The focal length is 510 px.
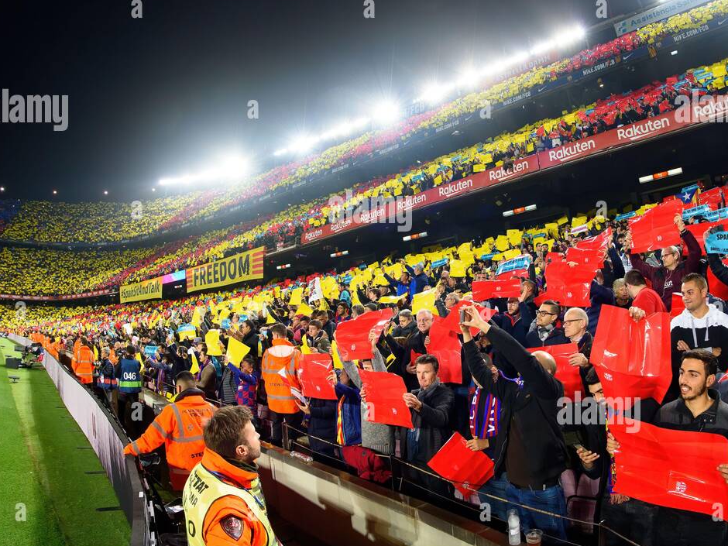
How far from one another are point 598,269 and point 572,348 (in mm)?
2607

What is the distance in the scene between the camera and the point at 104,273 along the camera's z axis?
5710cm

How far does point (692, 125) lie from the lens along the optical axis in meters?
12.2

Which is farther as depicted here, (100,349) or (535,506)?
(100,349)

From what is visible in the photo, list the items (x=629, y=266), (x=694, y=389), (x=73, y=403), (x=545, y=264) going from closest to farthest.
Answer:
(x=694, y=389) < (x=629, y=266) < (x=545, y=264) < (x=73, y=403)

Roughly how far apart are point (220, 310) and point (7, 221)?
58.8 meters

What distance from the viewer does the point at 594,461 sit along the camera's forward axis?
3406mm

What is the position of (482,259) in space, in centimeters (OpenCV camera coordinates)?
(312, -36, 1343)

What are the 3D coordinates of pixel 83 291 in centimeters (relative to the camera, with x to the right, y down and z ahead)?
(-2876, 184, 5294)

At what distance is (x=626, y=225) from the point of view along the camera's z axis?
11.2 meters

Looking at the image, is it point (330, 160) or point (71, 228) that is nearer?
point (330, 160)

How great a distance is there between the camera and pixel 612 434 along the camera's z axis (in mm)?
3099

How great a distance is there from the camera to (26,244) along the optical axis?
207ft

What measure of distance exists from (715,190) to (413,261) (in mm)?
9294

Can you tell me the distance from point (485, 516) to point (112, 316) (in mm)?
41059

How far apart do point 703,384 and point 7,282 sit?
6874cm

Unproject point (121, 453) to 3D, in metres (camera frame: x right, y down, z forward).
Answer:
(-2.48, 1.84, 5.39)

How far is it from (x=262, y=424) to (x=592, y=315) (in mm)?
4895

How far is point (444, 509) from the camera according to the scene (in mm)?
4023

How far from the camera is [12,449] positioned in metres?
8.21

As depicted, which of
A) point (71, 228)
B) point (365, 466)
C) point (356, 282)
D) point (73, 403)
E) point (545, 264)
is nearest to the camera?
point (365, 466)

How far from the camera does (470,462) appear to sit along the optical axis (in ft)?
13.3

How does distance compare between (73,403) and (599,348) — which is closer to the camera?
(599,348)
